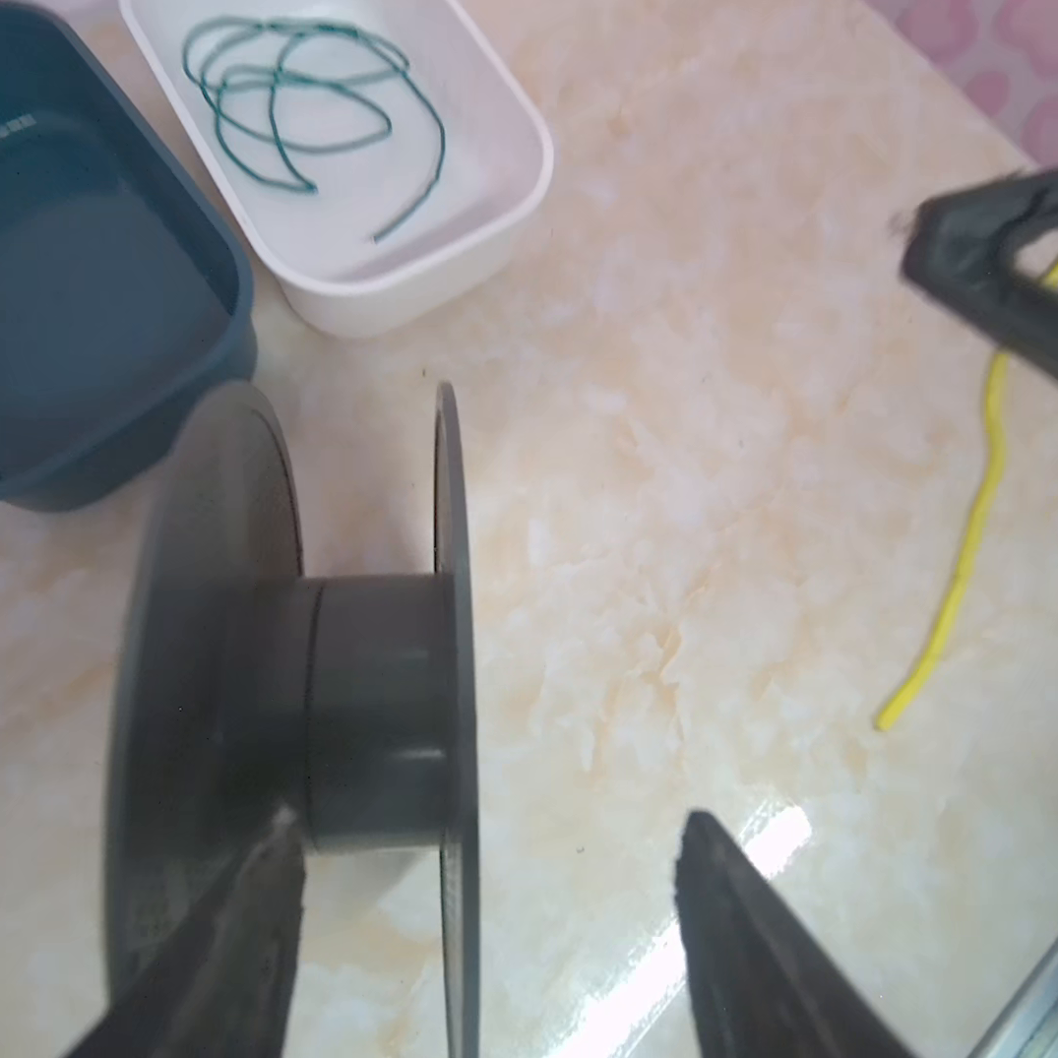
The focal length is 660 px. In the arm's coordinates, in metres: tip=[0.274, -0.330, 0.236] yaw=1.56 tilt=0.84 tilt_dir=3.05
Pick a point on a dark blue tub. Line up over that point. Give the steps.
Dark blue tub: at (8, 261)
Spot straight below the gripper: (432, 782)
Offset right in the picture: about -0.239 m
Offset up in the picture: about 0.249 m
Picture right, in the arm's axes = (cos(yaw), sin(yaw)) = (cos(1.56), sin(1.56)) = (0.011, 1.000)
Picture up, in the arm's axes = (-sin(yaw), cos(yaw)) = (-1.000, 0.011)
Move = offset right * picture right + offset up * picture up = -0.239 * (0.011, 1.000) + 0.249 * (-1.000, 0.011) = (-0.252, -0.236) m
New position = tip + move = (0.274, -0.330) + (-0.252, -0.236) = (0.022, -0.566) m
Length of the move = sqrt((-0.252)^2 + (-0.236)^2) = 0.345 m
Lined up already (within 0.02 m)? 0.345 >= 0.02, so no
